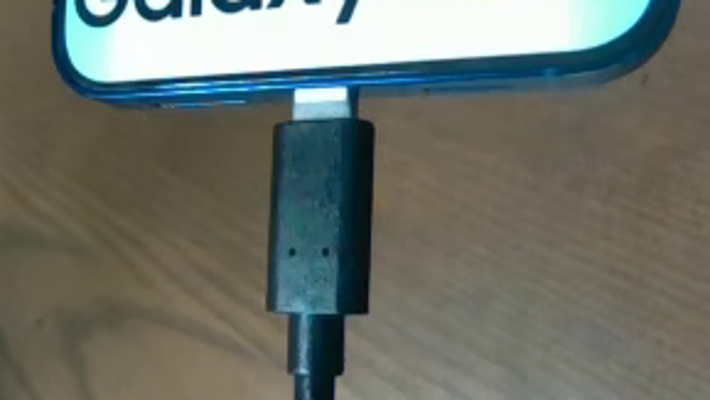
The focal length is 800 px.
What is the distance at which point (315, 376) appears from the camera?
0.090 meters

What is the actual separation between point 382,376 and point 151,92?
19.7 centimetres

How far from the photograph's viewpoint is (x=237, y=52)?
3.73 inches

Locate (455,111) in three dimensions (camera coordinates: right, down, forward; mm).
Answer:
(35, -31, 293)

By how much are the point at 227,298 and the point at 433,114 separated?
0.106m

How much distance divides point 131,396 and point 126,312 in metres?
0.036

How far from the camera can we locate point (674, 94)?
0.862 ft

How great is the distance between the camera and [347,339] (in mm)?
286

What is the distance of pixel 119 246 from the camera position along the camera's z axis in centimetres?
34.5

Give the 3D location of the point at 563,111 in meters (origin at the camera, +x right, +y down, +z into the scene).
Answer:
(0.068, -0.029, 0.276)

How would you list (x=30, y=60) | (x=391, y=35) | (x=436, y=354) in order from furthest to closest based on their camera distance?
1. (x=30, y=60)
2. (x=436, y=354)
3. (x=391, y=35)

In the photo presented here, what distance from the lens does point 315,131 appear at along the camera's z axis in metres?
0.094

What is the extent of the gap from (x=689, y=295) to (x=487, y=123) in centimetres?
8.8

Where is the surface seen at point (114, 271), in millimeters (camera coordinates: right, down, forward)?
(-106, 31, 343)

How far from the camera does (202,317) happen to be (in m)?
0.316

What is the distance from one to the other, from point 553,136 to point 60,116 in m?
0.236

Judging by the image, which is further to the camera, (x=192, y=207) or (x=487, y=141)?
(x=192, y=207)

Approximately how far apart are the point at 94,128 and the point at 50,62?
0.175 ft

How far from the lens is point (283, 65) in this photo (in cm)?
9.3

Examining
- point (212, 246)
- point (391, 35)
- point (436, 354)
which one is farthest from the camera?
point (212, 246)

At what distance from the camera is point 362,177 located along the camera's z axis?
0.094m

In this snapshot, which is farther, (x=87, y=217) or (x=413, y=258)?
(x=87, y=217)
